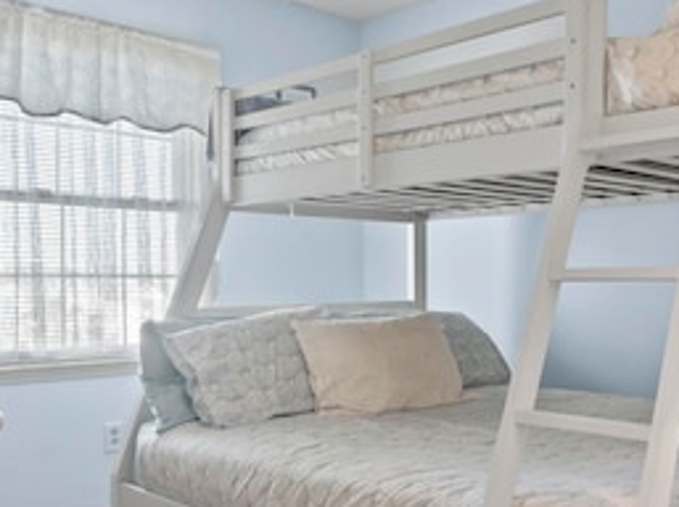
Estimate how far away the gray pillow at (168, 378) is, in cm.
271.5
